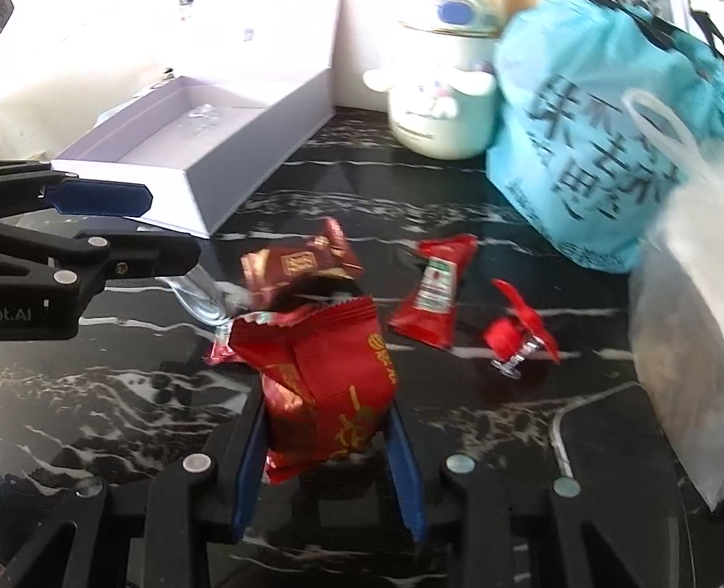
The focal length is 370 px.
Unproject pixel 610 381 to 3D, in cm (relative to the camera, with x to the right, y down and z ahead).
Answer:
(14.6, 5.0, 17.4)

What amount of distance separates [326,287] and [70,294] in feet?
0.515

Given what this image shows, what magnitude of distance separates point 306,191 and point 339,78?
17.4cm

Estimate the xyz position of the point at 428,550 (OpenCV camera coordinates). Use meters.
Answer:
(0.031, 0.109, 0.128)

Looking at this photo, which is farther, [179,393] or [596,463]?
[179,393]

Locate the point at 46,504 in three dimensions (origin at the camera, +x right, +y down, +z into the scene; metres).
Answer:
(-0.173, 0.121, 0.122)

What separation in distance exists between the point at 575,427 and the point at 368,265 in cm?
15.5

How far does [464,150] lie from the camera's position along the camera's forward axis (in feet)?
0.957

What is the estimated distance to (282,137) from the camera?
0.991 ft

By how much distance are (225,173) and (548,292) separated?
239 mm

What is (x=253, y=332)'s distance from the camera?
0.336ft

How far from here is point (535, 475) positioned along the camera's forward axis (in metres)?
0.146

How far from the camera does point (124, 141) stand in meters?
0.347

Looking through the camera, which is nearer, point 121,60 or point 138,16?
point 138,16

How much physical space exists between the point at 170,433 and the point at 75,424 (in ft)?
0.230

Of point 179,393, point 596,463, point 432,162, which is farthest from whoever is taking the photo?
point 432,162

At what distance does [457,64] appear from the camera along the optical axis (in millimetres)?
228

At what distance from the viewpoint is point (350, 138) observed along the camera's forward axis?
34.2cm

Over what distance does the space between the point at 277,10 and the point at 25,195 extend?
0.358 m

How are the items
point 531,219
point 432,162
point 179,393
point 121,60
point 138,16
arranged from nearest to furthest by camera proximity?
point 179,393 → point 531,219 → point 432,162 → point 138,16 → point 121,60

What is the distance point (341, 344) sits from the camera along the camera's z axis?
107 mm

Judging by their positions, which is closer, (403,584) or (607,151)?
(403,584)

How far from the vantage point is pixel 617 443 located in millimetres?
144
